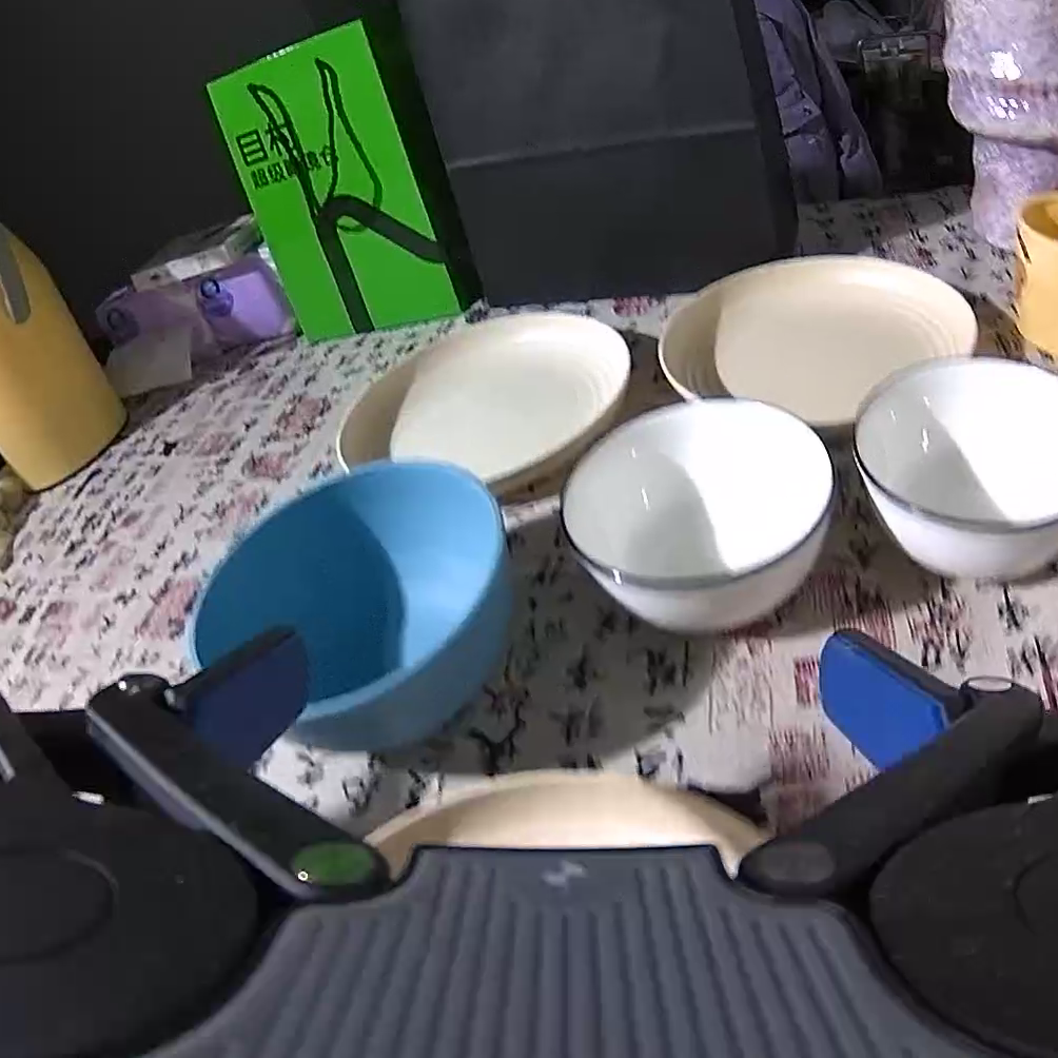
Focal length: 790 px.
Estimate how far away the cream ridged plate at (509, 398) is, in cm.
53.4
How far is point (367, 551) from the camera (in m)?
0.41
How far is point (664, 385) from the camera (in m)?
0.52
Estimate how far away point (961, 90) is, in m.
0.51
